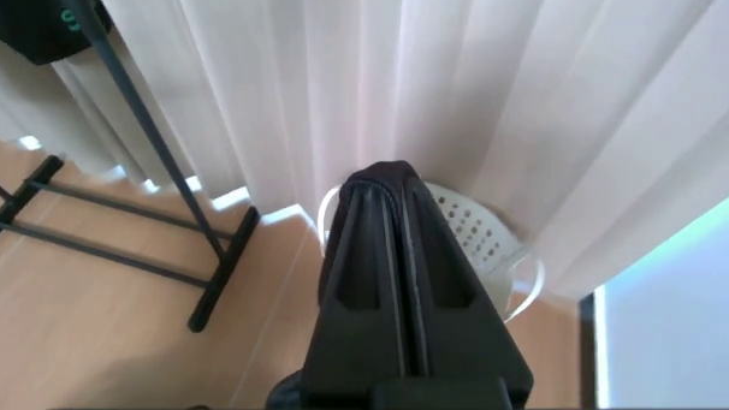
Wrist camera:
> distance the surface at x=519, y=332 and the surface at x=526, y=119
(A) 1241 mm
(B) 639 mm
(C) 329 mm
B
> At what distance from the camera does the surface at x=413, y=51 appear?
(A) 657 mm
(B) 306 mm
A
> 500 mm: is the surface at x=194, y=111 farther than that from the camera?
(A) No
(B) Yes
B
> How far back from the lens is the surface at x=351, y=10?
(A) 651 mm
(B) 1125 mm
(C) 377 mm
A
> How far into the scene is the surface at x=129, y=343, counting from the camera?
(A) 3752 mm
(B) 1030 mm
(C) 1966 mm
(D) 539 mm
B
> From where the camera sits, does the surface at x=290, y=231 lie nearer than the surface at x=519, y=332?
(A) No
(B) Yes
A
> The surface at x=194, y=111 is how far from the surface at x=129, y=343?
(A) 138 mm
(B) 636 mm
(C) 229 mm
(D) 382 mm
B
